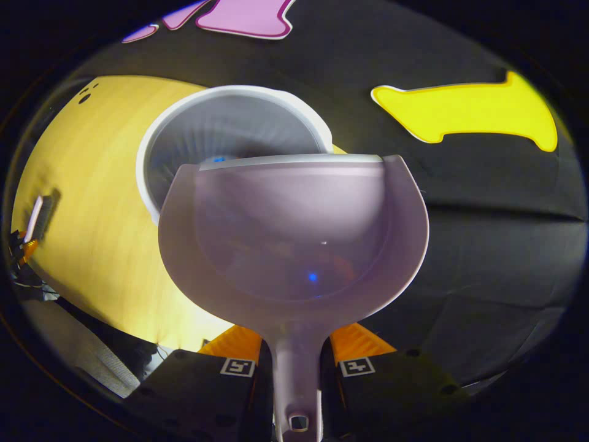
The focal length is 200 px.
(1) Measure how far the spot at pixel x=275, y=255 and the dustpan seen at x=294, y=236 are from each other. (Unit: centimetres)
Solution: 2.5 centimeters
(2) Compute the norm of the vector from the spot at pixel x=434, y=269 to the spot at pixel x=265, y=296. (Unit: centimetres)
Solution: 58.2 centimeters
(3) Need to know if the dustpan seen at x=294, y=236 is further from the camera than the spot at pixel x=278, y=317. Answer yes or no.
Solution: yes
